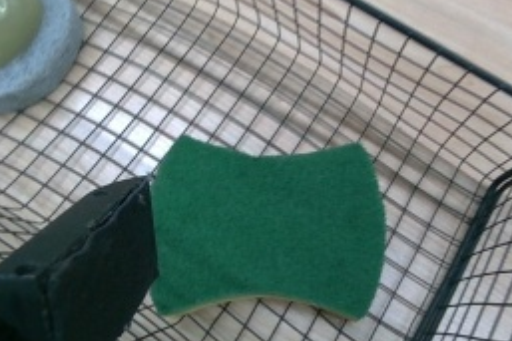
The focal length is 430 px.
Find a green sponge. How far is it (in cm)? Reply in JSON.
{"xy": [269, 222], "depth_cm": 18.0}
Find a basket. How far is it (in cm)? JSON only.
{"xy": [240, 56], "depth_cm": 23.5}
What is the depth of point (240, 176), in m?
0.186
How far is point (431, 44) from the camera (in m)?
0.157
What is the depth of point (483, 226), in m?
0.209
